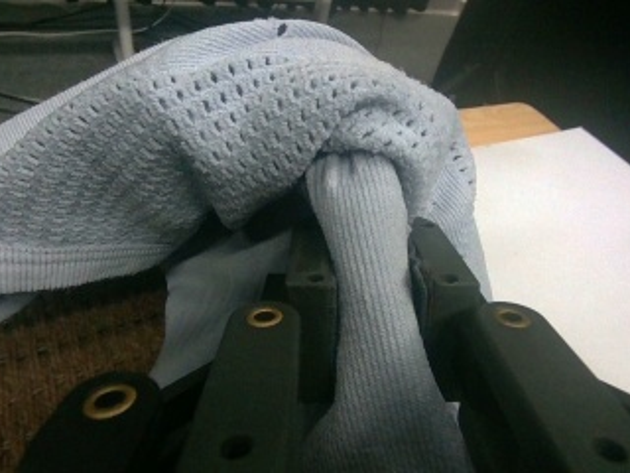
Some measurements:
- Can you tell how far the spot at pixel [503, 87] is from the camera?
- 148.6 cm
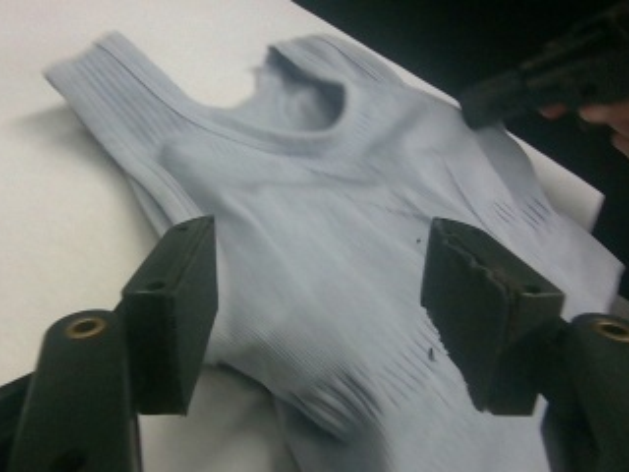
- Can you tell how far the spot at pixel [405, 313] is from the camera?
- 20.7 cm
